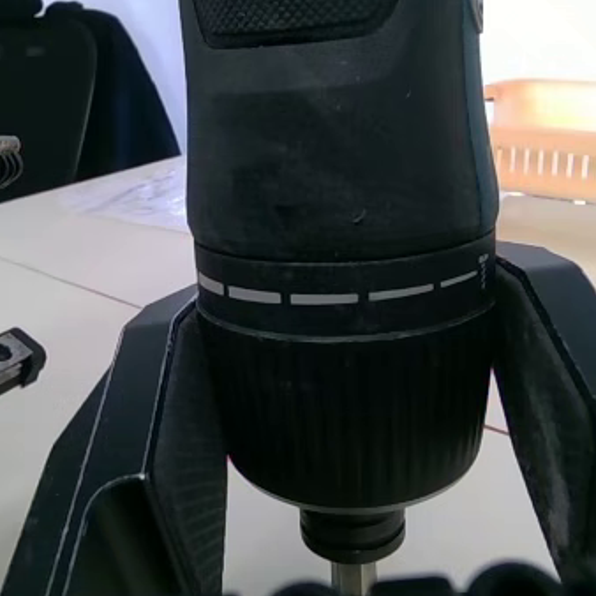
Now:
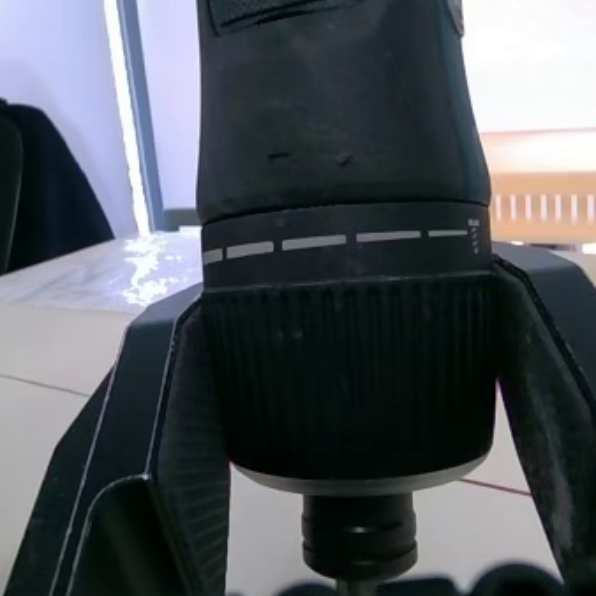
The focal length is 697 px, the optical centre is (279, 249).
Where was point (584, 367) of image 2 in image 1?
on the gripper
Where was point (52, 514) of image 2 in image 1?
on the gripper
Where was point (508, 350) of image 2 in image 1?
on the gripper
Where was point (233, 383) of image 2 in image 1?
on the gripper
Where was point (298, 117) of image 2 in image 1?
moved
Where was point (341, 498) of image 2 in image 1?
on the gripper
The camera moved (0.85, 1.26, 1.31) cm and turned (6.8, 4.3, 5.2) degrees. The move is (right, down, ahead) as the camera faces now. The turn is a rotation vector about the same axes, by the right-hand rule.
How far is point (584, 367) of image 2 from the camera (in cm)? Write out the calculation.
Match in image 1: it moves with the camera, so can't triangulate
Estimated depth ≈ 6.4 cm
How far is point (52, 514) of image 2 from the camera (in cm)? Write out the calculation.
Match in image 1: it moves with the camera, so can't triangulate
Estimated depth ≈ 6.2 cm
